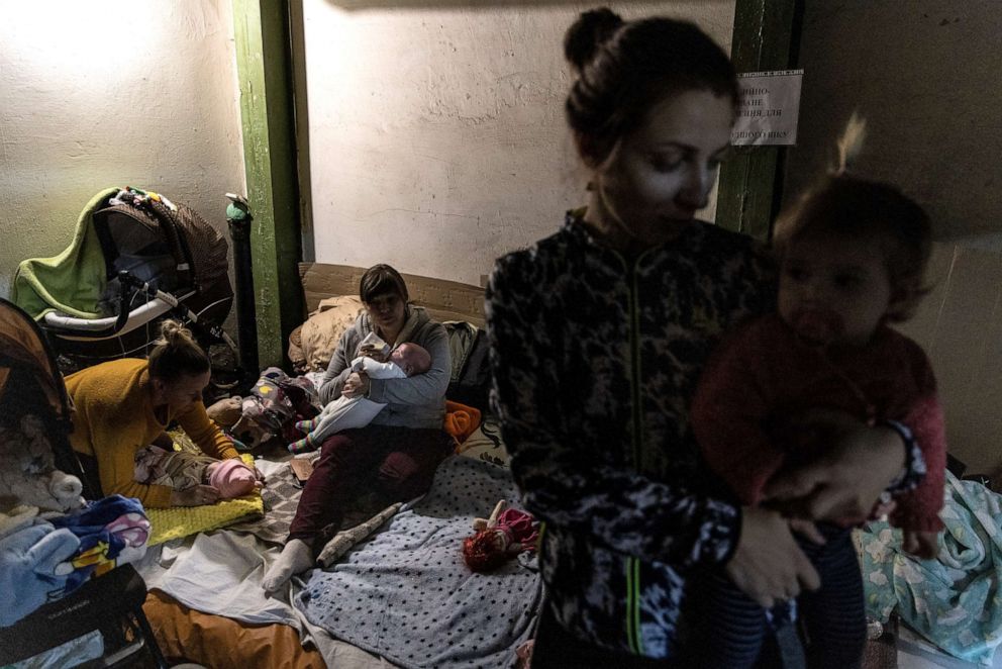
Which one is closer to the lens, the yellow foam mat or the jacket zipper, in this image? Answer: the jacket zipper
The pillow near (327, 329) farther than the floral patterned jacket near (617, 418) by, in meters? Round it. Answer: about 2.9 metres
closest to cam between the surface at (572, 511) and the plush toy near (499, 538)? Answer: the surface at (572, 511)
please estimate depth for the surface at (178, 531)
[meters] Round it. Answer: about 2.8 metres
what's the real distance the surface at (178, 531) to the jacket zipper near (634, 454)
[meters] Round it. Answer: about 2.1 metres
